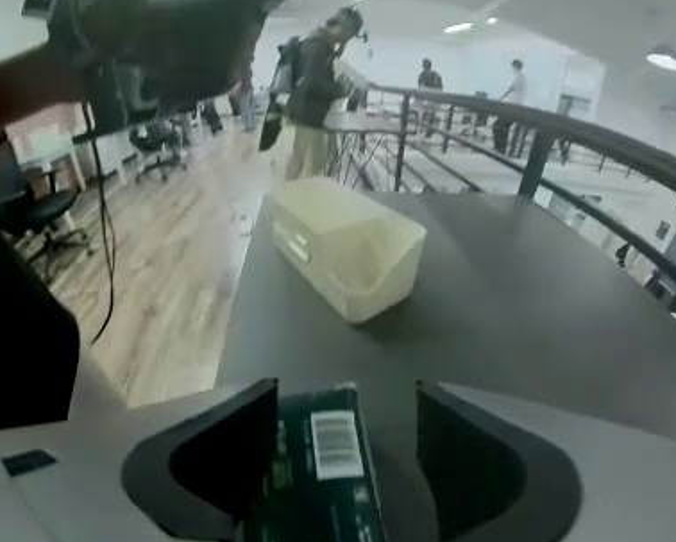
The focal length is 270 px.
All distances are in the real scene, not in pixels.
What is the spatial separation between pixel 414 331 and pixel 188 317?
53.04 inches

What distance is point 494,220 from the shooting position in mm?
642

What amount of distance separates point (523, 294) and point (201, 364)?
4.152ft

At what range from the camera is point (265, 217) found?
2.010 feet

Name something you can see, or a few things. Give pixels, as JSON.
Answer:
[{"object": "dark green packet", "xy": [315, 539]}]

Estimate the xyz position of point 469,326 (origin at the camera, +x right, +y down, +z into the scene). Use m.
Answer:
(0.195, 0.084, 0.380)

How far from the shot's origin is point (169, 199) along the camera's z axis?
2492 millimetres

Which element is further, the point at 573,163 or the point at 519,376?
the point at 573,163

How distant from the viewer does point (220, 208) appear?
7.632 ft

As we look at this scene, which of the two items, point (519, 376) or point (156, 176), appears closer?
point (519, 376)

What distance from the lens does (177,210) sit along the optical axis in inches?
90.23

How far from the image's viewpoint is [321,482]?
159 mm

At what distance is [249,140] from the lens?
4351 millimetres

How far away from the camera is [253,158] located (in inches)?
138.38

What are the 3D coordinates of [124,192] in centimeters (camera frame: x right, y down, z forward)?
(-250.6, -89.0, 264.3)

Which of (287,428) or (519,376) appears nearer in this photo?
(287,428)

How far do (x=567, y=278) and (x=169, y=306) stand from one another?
5.663ft

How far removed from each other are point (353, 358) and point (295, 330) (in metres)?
0.090
